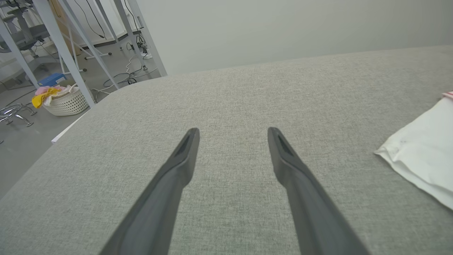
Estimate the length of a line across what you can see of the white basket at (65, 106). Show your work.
Real span ≈ 12.5 cm
Edge pixels: (62, 96), (69, 115)
Span in pixels = √((69 - 62)² + (115 - 96)²) = 20 px
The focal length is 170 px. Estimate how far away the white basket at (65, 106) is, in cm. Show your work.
Depth = focal length · real span / span in pixels = 170 · 12.5 / 20 = 106.2 cm
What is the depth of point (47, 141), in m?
0.93
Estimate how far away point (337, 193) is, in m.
0.13
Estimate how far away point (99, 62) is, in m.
1.10
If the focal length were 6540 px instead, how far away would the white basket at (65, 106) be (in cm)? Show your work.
Depth = focal length · real span / span in pixels = 6540 · 12.5 / 20 = 4087.5 cm
